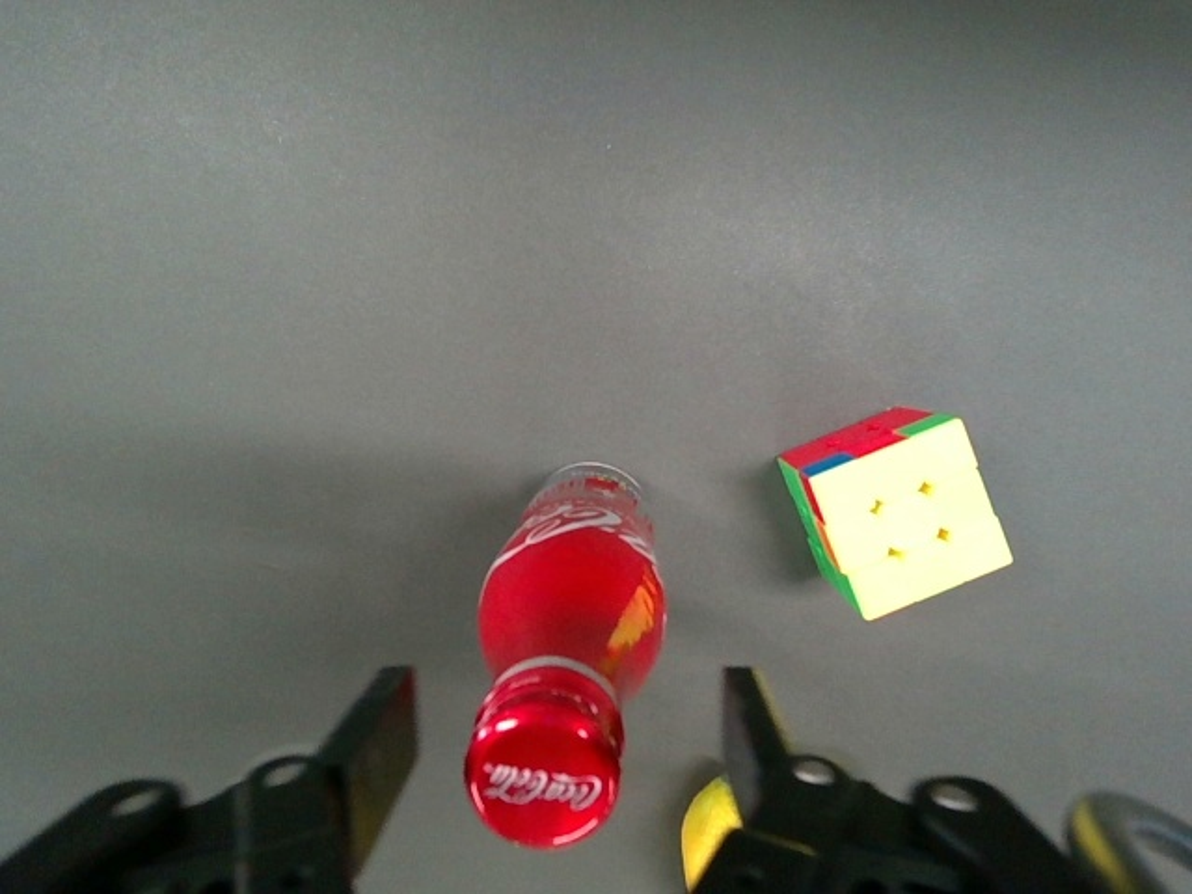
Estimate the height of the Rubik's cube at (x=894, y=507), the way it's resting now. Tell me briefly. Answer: It stands 5.3 cm high.
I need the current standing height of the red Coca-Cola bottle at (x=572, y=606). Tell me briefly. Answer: I'd say 18.7 cm.
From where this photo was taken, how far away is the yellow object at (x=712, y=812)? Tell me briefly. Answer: 29.8 cm.
